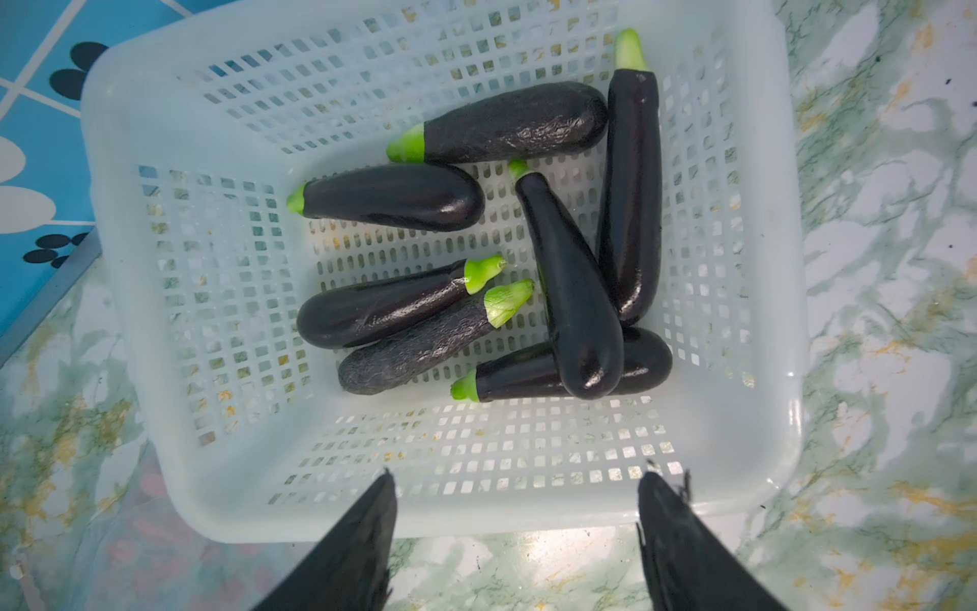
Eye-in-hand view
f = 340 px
Question: In the wrist camera image, what side-to-side and up-down translation aligns the tool tip with the dark purple eggplant at pixel (629,227)? Reply in plain English.
Answer: Correction is 74mm to the right and 30mm up.

Question: In the wrist camera image, what side-to-side and up-down translation aligns the tool tip with the white basket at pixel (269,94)? Reply in plain English.
Answer: Correction is 148mm to the left and 99mm up.

Question: Along the gripper's pointing direction, how far is the fingertip plane from the dark purple eggplant at pixel (629,227)? Reply in plain English.
Answer: I'd say 147mm.

